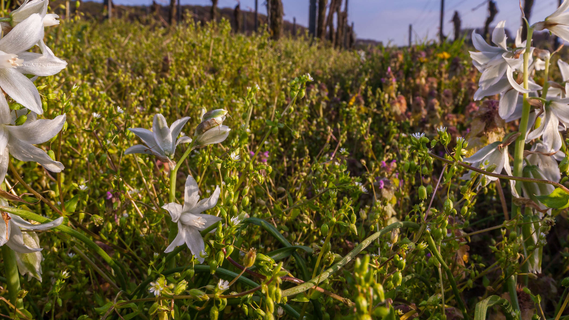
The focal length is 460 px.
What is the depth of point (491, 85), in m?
0.254
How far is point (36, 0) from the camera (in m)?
0.186
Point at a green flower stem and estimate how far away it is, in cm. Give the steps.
Pixel: (522, 153)
Edges: (517, 318), (528, 24)
Span in pixels = √((528 − 517)² + (318 − 24)²) = 294 px
Physical span ≈ 15.8 cm
Distance = focal length × physical span / span in pixels = 460 × 15.8 / 294 = 24.7 cm
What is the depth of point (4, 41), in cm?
16.8
